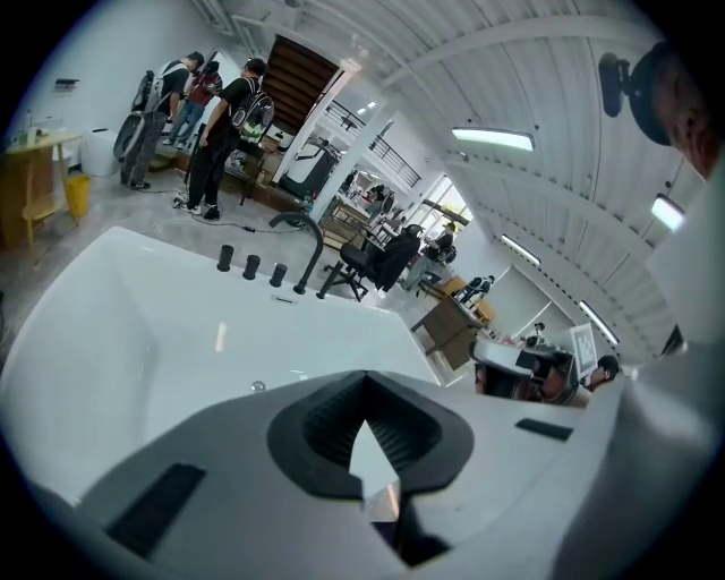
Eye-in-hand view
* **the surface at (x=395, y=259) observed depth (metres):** 1.531
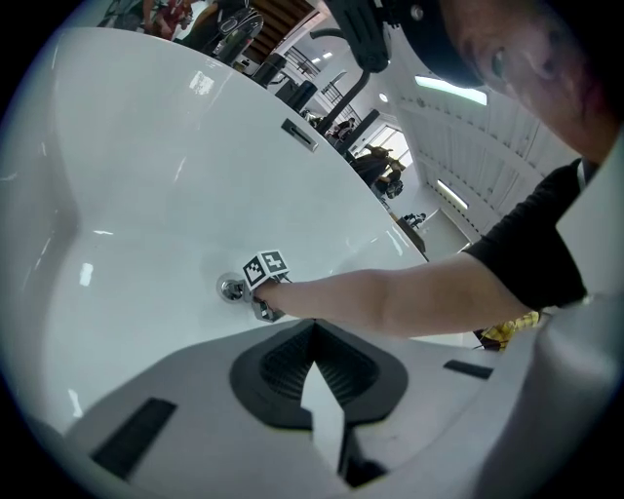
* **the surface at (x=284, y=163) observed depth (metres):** 0.321
